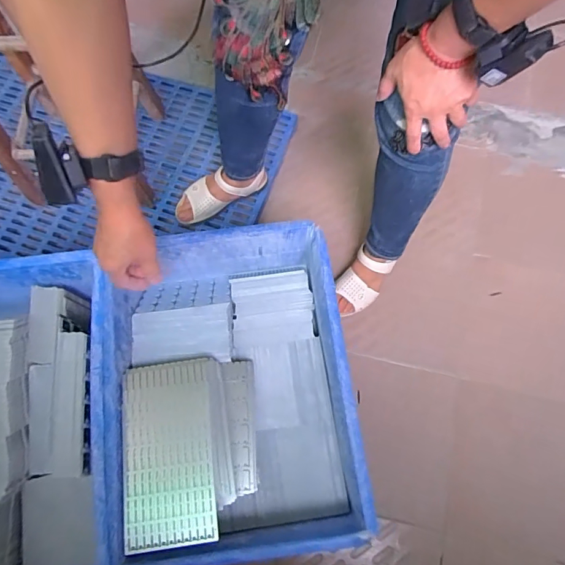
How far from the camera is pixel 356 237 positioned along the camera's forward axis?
1.037 m

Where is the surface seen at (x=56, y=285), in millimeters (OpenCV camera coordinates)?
(-380, 6, 710)

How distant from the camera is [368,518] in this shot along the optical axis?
0.538 m

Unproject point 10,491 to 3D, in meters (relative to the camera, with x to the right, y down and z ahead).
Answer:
(-0.362, 0.279, 0.549)

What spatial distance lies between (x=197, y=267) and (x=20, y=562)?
19.74 inches

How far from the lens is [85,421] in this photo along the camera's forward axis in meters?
0.573

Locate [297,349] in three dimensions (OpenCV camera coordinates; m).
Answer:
(0.025, 0.116, 0.701)

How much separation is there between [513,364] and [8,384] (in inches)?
39.16

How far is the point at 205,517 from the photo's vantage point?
0.544m

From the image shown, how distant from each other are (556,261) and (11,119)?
1.460m

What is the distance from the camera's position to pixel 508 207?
1.043m

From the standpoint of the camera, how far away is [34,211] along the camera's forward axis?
3.375 ft

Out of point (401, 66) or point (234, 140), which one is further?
point (234, 140)

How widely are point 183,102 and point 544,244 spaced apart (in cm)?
98.3

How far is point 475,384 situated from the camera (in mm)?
936

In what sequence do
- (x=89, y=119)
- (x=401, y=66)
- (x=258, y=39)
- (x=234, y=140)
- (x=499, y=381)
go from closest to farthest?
(x=89, y=119), (x=401, y=66), (x=258, y=39), (x=234, y=140), (x=499, y=381)

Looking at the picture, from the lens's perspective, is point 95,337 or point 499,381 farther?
point 499,381

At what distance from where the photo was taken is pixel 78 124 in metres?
0.389

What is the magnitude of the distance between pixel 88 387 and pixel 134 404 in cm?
6.8

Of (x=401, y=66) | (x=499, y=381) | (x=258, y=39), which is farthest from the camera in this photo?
(x=499, y=381)

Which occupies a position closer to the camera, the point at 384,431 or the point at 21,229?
the point at 384,431

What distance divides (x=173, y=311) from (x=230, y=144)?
14.06 inches

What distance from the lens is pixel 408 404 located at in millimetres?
905
